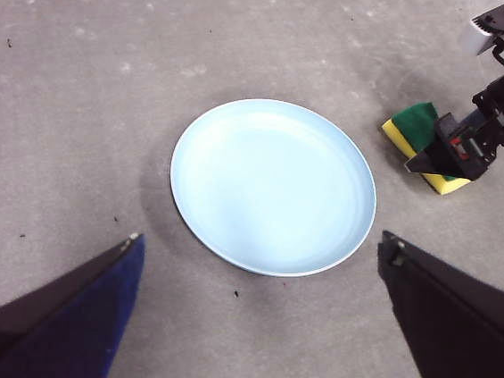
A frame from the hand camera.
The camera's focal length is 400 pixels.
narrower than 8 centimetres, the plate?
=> no
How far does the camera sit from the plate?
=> ~41.0 centimetres
